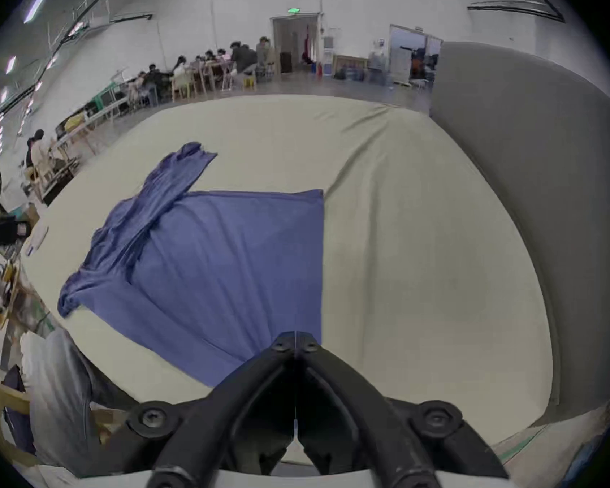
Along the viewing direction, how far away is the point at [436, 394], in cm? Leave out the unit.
19.0

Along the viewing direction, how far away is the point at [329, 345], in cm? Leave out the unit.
24.1

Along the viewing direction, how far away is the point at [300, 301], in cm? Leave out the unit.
27.7

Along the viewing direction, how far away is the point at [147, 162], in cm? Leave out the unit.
55.9

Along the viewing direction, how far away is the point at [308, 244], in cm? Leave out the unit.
33.5

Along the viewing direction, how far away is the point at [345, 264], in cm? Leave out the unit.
31.5

